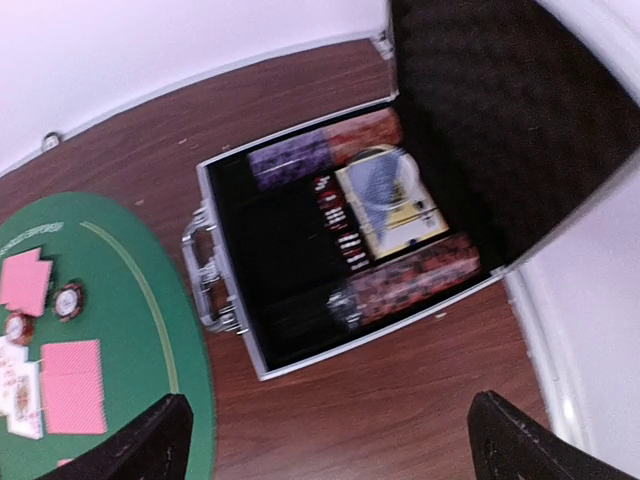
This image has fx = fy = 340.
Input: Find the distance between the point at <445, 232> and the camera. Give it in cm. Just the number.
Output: 27.3
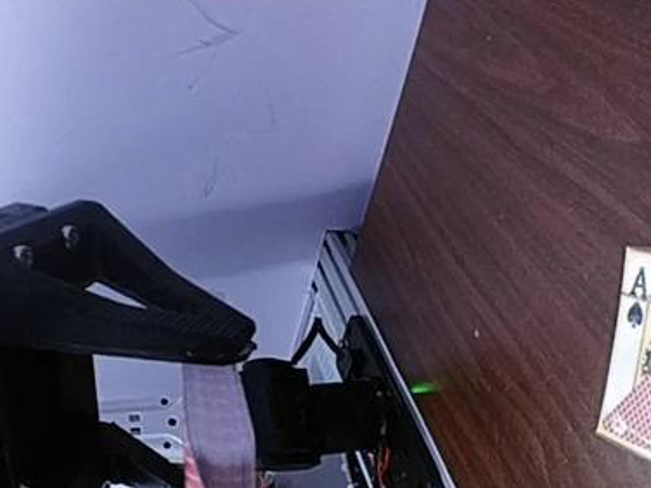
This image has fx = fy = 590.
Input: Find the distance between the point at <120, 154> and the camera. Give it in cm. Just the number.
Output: 53.4
